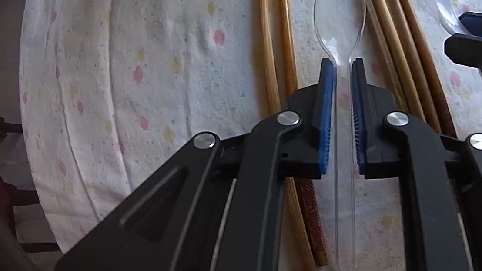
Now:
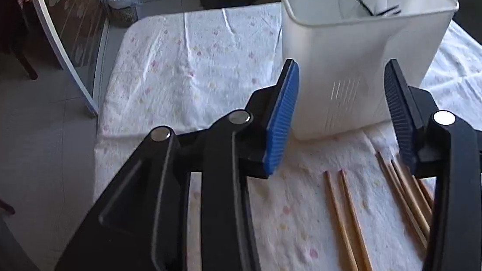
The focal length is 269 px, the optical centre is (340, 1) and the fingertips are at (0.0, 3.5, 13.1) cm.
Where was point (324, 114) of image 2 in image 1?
out of view
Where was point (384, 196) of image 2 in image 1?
out of view
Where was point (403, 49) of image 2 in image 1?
out of view
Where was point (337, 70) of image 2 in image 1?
out of view
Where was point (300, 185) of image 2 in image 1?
out of view
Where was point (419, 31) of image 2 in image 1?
out of view
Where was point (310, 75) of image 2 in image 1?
out of view
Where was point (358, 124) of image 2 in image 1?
out of view
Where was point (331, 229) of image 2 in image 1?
[249, 3]
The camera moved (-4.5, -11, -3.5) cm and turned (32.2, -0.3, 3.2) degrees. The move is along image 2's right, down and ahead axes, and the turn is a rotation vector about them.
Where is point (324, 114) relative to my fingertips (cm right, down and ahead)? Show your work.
In image 1: out of view, so can't triangulate
Depth by eye ≈ 22.9 cm
Right of the camera ≈ -1.4 cm
Down from the camera ≈ 10.2 cm
From the fingertips = (right, down, depth) - fingertips = (-1.4, 10.2, 22.9) - (0.0, 3.5, 13.1) = (-1.4, 6.7, 9.8) cm
Between the fingers? no
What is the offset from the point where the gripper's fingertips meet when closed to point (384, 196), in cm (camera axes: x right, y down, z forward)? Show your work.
In image 1: out of view, so can't triangulate
Depth by eye ≈ 20.3 cm
Right of the camera ≈ 4.2 cm
Down from the camera ≈ 18.5 cm
From the fingertips = (right, down, depth) - fingertips = (4.2, 18.5, 20.3) - (0.0, 3.5, 13.1) = (4.2, 15.0, 7.2) cm
Between the fingers? no
